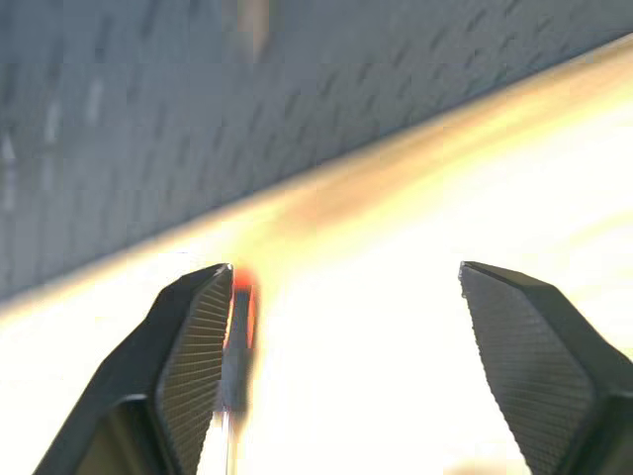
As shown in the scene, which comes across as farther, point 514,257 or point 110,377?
point 514,257

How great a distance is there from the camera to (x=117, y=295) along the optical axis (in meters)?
0.264

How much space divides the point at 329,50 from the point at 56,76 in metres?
0.133

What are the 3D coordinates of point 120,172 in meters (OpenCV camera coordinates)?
(-0.116, -0.039, 0.229)

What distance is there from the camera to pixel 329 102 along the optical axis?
0.768ft

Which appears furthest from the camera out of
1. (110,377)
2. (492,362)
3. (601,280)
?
(601,280)

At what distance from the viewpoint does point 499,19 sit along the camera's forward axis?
224 mm

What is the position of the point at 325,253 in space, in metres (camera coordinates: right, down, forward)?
(0.006, 0.009, 0.237)

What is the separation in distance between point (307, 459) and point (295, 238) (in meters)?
0.124

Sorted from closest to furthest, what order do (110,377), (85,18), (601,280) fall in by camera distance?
(110,377) → (85,18) → (601,280)

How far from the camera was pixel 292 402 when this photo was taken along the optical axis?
198 mm

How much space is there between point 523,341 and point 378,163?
19.9cm

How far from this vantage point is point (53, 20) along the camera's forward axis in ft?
0.524

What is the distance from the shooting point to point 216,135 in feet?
0.749

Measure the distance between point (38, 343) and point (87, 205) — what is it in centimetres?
10.6

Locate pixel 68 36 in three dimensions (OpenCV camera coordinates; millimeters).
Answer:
(-107, -88, 166)

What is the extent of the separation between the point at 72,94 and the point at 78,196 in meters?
0.071

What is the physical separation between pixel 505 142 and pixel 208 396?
0.236 meters

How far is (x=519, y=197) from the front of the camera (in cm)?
22.2

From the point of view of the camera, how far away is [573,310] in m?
0.072

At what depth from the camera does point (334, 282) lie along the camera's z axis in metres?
0.226

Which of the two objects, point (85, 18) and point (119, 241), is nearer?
point (85, 18)
